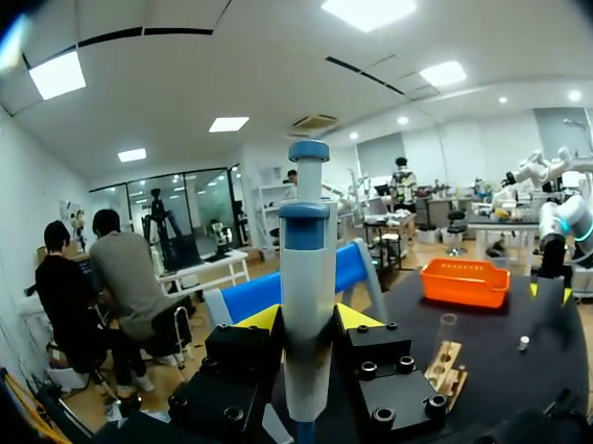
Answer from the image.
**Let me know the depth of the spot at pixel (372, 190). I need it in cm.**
I'd estimate 348.3 centimetres.

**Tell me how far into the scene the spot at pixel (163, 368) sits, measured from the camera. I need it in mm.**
It's 1303 millimetres away.

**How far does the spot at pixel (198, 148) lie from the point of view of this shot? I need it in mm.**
Somewhere near 4438 millimetres.

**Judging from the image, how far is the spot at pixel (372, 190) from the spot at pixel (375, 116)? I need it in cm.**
~169.9 centimetres

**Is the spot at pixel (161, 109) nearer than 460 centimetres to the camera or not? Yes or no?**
yes

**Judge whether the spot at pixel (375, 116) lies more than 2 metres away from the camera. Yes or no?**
yes

